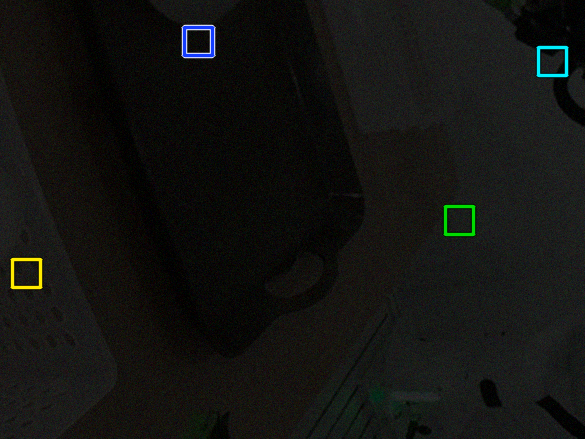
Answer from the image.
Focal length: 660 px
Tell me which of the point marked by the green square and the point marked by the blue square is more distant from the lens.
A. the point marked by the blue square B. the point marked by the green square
B

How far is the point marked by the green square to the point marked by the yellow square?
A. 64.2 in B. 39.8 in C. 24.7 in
A

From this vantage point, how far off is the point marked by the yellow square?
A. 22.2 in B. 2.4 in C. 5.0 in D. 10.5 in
D

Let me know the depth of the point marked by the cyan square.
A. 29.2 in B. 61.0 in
B

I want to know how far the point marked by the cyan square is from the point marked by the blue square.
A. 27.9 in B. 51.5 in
B

